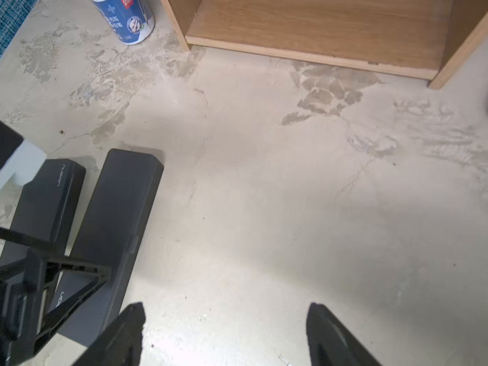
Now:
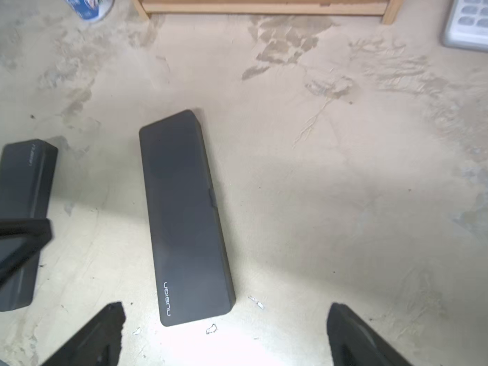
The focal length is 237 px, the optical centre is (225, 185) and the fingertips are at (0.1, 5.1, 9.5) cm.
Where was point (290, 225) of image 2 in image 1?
[326, 285]
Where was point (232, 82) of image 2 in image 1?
[272, 126]
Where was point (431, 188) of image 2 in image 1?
[478, 266]
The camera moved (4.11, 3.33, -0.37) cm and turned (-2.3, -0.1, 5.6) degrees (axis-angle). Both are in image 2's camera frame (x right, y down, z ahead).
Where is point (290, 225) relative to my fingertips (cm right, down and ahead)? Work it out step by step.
Match in image 1: (326, 285)
Lens distortion: small
With the camera's turn undone = (326, 285) rotated by (2.3, 0.1, -5.6) degrees = (334, 264)
Shift in x = 334 - 290 = 44 px
Pixels from centre = 334 - 225 = 109 px
Depth = (focal length × move right - pixels from centre × move ahead) / shift = (237 × 4.11 - 109 × (-0.37)) / 44 = (974.07 - (-40.33)) / 44 = 1014.4 / 44 = 23.1 cm
Right of the camera ≈ 6.3 cm
Down from the camera ≈ 3.6 cm
Offset = (right, down, depth) - fingertips = (6.3, 3.6, 23.1) - (0.1, 5.1, 9.5) = (6.2, -1.5, 13.6) cm
Would the fingertips close on that exact spot? no
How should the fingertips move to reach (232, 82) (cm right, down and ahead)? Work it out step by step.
Match in image 1: (272, 126)
Lens distortion: small
With the camera's turn undone = (272, 126) rotated by (2.3, 0.1, -5.6) degrees = (266, 111)
Shift in x = 266 - 232 = 34 px
Pixels from centre = 266 - 225 = 41 px
Depth = (focal length × move right - pixels from centre × move ahead) / shift = (237 × 4.11 - 41 × (-0.37)) / 34 = (974.07 - (-15.17)) / 34 = 989.24 / 34 = 29.1 cm
Right of the camera ≈ 1.0 cm
Down from the camera ≈ -11.8 cm
Offset = (right, down, depth) - fingertips = (1.0, -11.8, 29.1) - (0.1, 5.1, 9.5) = (0.9, -16.9, 19.6) cm
Would the fingertips close on that exact spot? no
